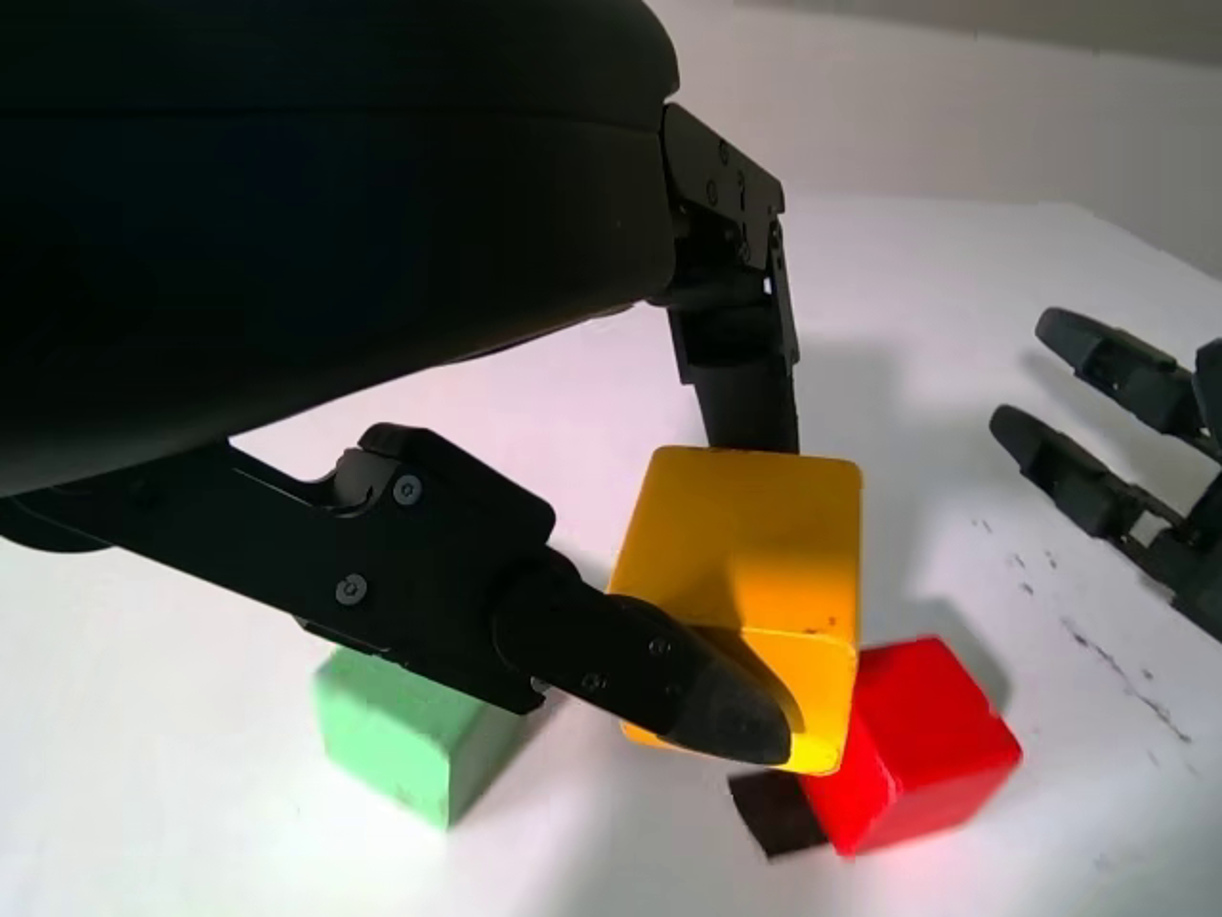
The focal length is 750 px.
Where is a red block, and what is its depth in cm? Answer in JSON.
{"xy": [930, 749], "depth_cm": 21.5}
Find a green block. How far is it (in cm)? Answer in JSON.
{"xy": [417, 740], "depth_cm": 19.7}
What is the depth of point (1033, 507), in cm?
37.7
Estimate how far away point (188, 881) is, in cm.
21.4
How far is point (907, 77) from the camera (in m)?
0.622
